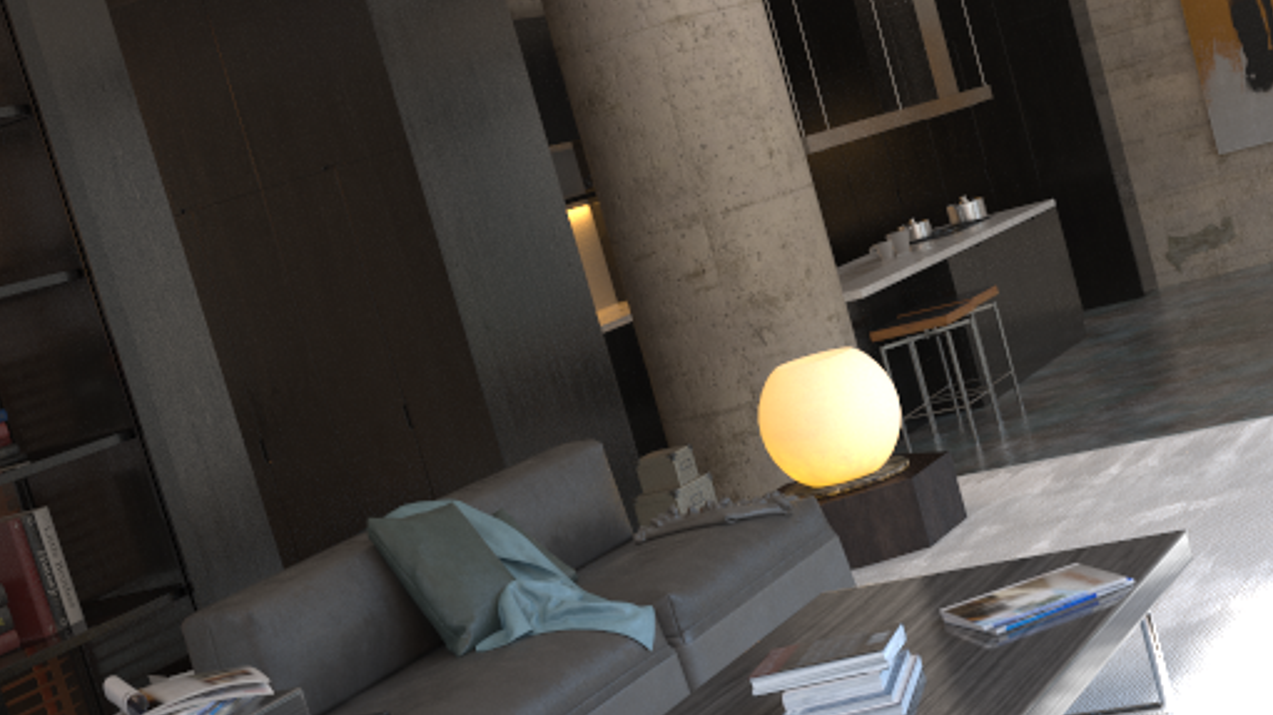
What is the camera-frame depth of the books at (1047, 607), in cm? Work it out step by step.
Edge pixels: (959, 631), (1123, 575)
True size across the line of sight ≈ 35.3 cm
Size in the image = √((1123 − 959)² + (631 − 575)²) = 173 px
Focal length ≈ 2210 px
Distance = focal length × true size ÷ size in the image = 2210 × 35.3 ÷ 173 = 450.9 cm
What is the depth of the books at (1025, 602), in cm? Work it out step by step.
Edge pixels: (951, 628), (1118, 573)
True size across the line of sight ≈ 35.8 cm
Size in the image = √((1118 − 951)² + (628 − 573)²) = 176 px
Distance = focal length × true size ÷ size in the image = 2210 × 35.8 ÷ 176 = 449.5 cm
